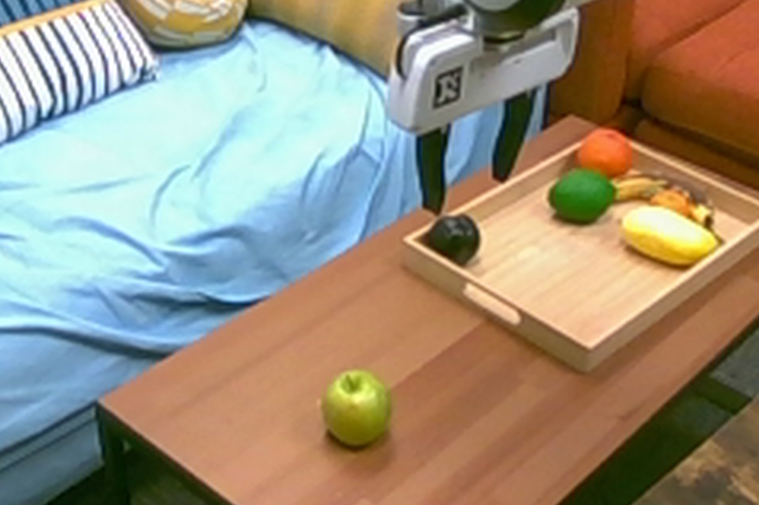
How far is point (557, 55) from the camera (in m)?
1.117
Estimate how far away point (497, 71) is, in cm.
106.8
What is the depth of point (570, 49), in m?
1.122
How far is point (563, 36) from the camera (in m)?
1.109
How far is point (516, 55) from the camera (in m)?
1.077
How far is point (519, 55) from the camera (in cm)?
108.0
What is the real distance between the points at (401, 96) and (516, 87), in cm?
12.7
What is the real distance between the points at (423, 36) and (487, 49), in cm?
6.8
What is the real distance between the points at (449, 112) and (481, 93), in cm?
3.8
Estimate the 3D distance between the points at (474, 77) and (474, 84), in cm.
0.6
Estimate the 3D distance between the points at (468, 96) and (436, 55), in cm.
6.6
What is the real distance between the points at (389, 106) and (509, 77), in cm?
11.9
